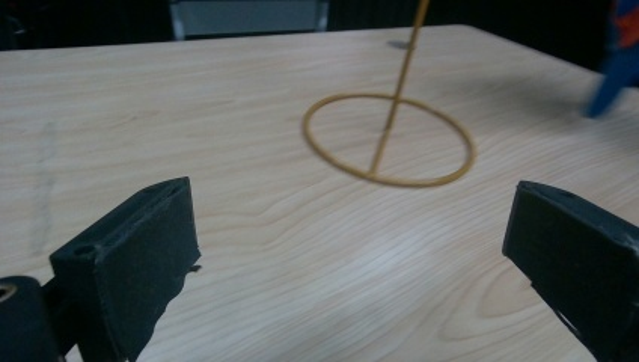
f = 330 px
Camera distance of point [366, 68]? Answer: 17.5 in.
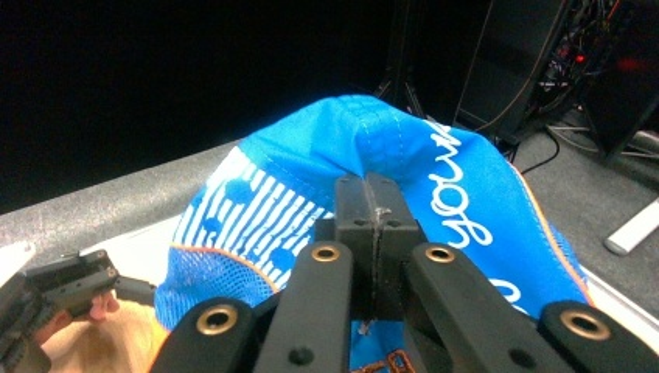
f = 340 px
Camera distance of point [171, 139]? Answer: 48.0 in.
